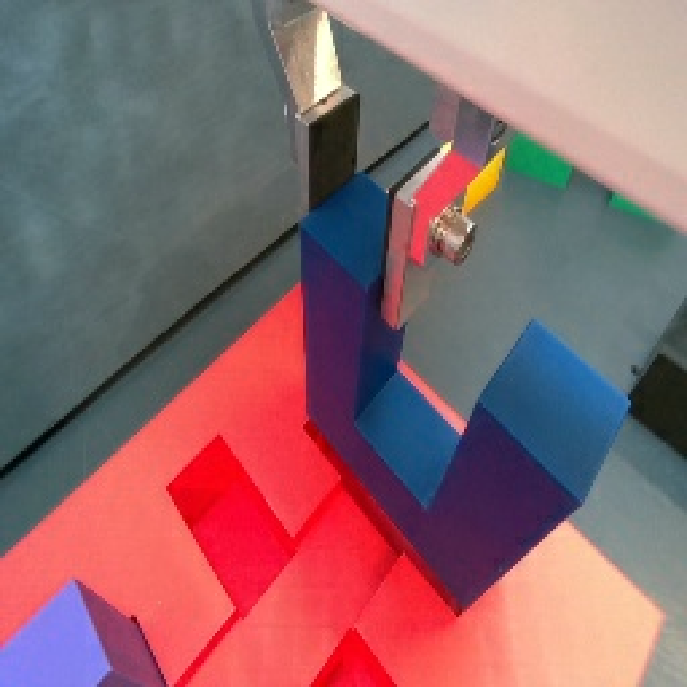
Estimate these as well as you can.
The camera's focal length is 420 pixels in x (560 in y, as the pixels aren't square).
[request] Can you tell how far pixel [674, 422] is from the camera, in centimetres? No need to be exact. Reply in plain English.
[reply] Somewhere near 27cm.
[request] Compute the norm of the vector from pixel [564, 446] to pixel [425, 441]. Give it in centimetres. No need to be exact. Reply in plain English.
[reply] Estimated: 8cm.
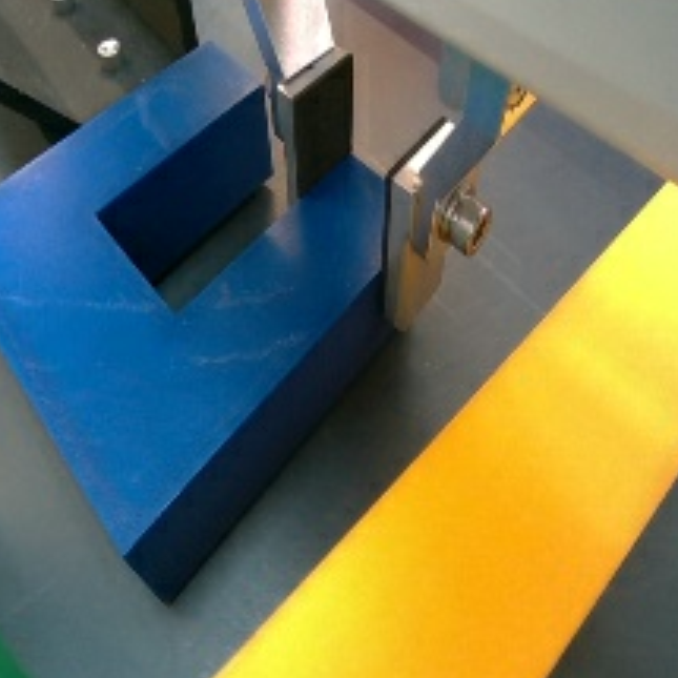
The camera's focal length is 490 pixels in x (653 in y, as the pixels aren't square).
[request] Can you tell how far pixel [228, 257] is from the camera, in centimetres? No need to be exact. Reply in plain English.
[reply] Somewhere near 18cm.
[request] Compute the norm of the vector from pixel [228, 257] to pixel [231, 285]. Give it in centimetres. No need to be exact. Reply in plain English.
[reply] Estimated: 4cm.
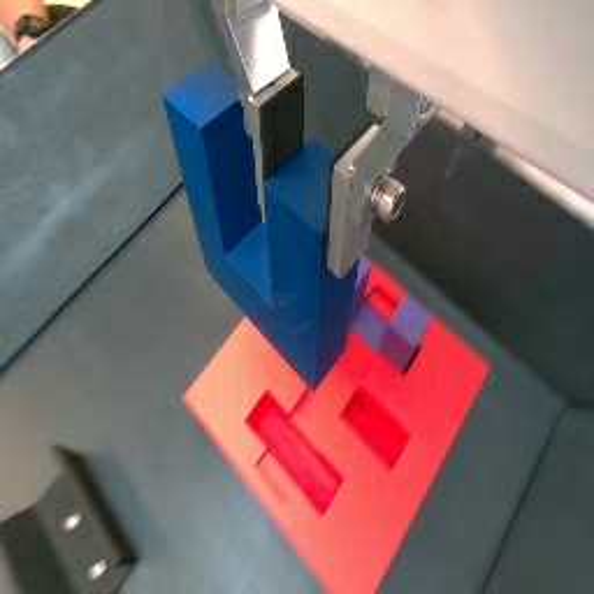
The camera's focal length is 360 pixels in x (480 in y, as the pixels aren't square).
[request] Can you tell how far pixel [335, 158] is from the camera, in centimetres? No need to be exact. Reply in plain English.
[reply] Somewhere near 11cm.
[request] Compute the norm of the vector from pixel [54, 279] to pixel [31, 168]. Give it in centimetres. No need to be exact. Reply in plain English.
[reply] Estimated: 11cm.
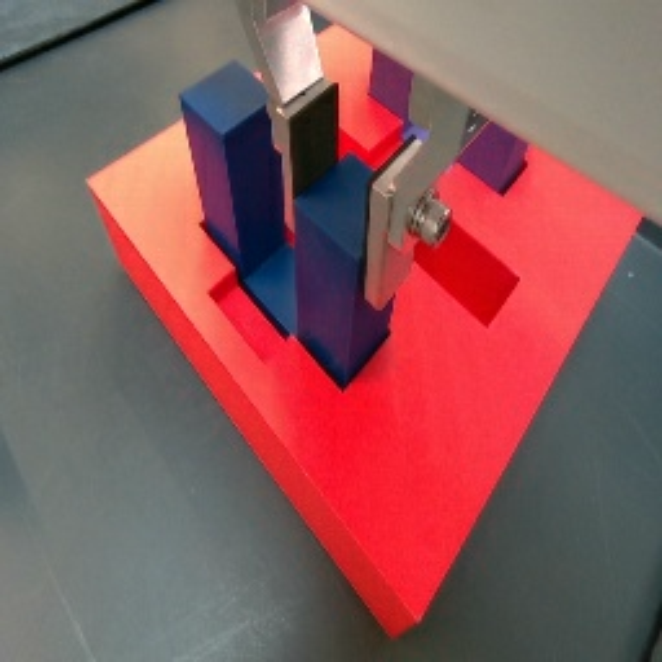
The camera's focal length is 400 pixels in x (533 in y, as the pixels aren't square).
[request] Can you tell how far pixel [104, 342] is from the camera, in centimetres? No need to be exact. Reply in plain English.
[reply] Somewhere near 24cm.
[request] Compute the norm of the vector from pixel [174, 285] to pixel [585, 466]. Give it in centimetres. No need to be exact. Reply in plain English.
[reply] Estimated: 23cm.
